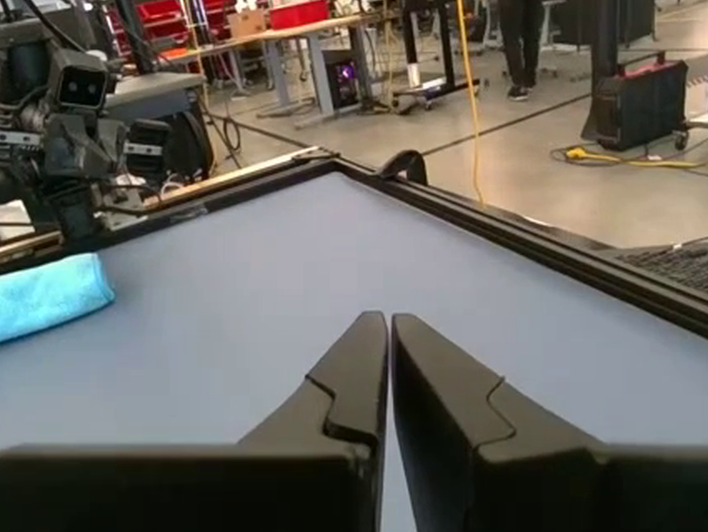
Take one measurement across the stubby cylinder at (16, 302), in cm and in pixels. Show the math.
Physical span ~ 5.9 cm
Endpoints: (8, 274), (26, 335)
Apparent span = sqrt((26 - 8)**2 + (335 - 274)**2) = 64 px
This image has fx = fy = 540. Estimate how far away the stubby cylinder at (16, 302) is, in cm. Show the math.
Depth = focal length * physical span / apparent span = 540 * 5.9 / 64 = 49.8 cm
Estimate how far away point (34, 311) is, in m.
0.500
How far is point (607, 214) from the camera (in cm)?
208.7
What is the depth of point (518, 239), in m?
0.521
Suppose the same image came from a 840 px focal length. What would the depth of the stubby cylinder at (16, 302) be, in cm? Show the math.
Depth = focal length * physical span / apparent span = 840 * 5.9 / 64 = 77.4 cm
